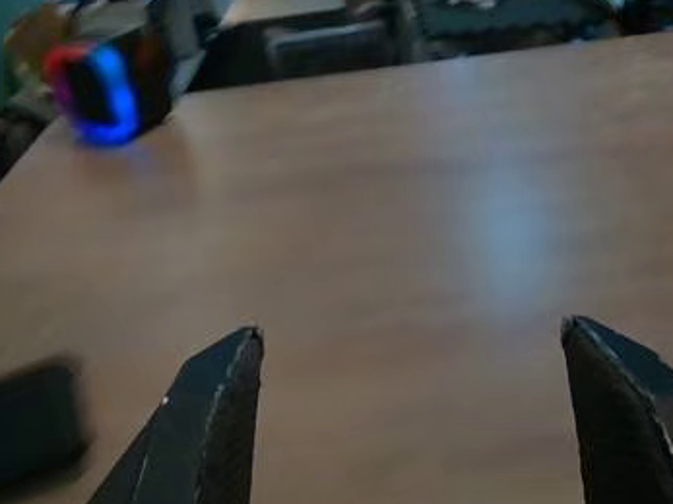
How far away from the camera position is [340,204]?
0.49 m

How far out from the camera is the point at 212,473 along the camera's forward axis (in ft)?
0.26

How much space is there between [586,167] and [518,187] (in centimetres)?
4.8

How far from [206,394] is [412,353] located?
26.8 cm

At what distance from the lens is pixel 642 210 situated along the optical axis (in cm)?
43.3

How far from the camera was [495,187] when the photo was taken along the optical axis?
0.48 meters

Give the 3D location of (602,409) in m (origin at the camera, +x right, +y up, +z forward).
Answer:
(0.031, -0.018, 0.092)

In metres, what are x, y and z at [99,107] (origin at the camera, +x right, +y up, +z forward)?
(-0.186, 0.114, 0.636)

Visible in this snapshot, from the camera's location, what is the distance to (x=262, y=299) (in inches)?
16.09

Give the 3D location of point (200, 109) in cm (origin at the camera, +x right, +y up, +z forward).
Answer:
(-11.5, 12.2, 68.9)

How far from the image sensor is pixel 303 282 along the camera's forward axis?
41.9 centimetres

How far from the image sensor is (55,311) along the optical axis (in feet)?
1.41

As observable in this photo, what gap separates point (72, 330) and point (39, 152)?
296 millimetres

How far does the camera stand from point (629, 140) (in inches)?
20.16

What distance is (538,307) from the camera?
1.207 ft

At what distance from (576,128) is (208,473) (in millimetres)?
504

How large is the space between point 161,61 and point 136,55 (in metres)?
0.03
